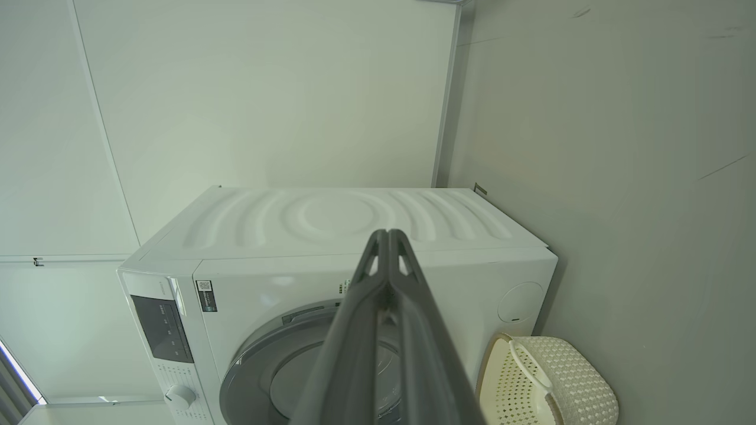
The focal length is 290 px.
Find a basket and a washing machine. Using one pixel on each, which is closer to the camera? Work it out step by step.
Basket: pixel (547, 376), depth ≈ 47.1 cm
Washing machine: pixel (237, 276), depth ≈ 51.8 cm
Compare the depths: 47.1 < 51.8
Closer: basket
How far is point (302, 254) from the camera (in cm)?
58.9
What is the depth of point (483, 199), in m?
0.854
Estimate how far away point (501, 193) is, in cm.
80.1
